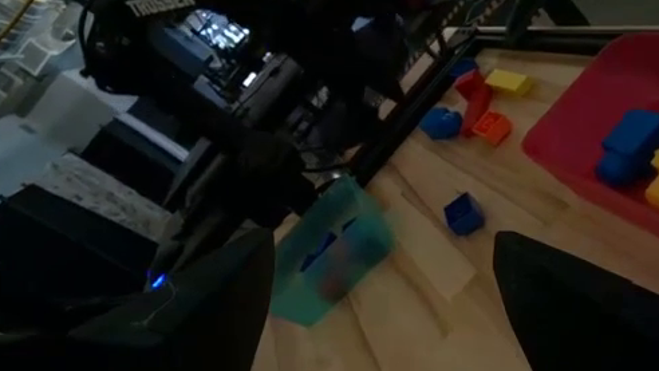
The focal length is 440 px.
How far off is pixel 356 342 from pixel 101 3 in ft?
1.566

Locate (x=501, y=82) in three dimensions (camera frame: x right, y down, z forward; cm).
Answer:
(21.6, -12.9, 53.0)

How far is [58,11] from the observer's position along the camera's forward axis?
4.407 metres

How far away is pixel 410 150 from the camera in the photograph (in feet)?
2.115

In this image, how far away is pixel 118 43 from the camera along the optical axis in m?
0.521

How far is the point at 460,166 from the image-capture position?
52.0 cm

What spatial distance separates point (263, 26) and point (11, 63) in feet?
16.769

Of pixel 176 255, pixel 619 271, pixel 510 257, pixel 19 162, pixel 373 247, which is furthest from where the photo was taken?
pixel 19 162

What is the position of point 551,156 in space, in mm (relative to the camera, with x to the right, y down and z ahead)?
(183, -24, 348)

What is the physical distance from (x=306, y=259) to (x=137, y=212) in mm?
4324

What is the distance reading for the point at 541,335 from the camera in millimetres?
84

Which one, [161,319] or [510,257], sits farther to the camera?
[510,257]

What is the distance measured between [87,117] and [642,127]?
17.577ft

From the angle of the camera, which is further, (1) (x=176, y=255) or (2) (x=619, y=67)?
(1) (x=176, y=255)

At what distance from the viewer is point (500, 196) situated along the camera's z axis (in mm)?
436

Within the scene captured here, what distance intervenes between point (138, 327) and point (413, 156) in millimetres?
588

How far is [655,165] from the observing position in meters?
0.255

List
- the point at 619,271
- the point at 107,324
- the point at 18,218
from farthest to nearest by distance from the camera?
the point at 18,218
the point at 619,271
the point at 107,324

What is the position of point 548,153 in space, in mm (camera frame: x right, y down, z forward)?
(181, -27, 349)

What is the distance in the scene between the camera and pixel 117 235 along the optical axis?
13.491 ft

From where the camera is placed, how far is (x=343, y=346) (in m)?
0.494

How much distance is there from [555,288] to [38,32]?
214.38 inches

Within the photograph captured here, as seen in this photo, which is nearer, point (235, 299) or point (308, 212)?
point (235, 299)
